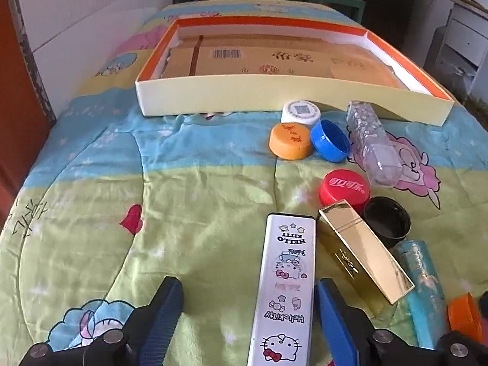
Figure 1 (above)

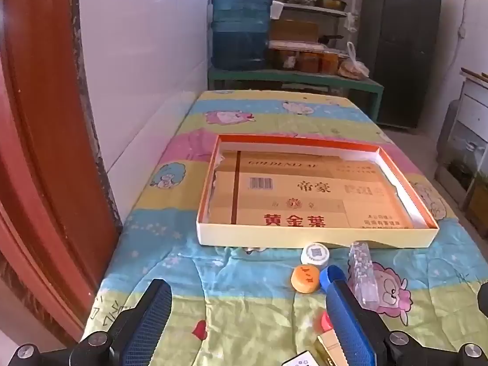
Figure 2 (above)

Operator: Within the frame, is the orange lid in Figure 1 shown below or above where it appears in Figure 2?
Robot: above
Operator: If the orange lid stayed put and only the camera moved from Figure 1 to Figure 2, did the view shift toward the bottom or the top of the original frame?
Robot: the top
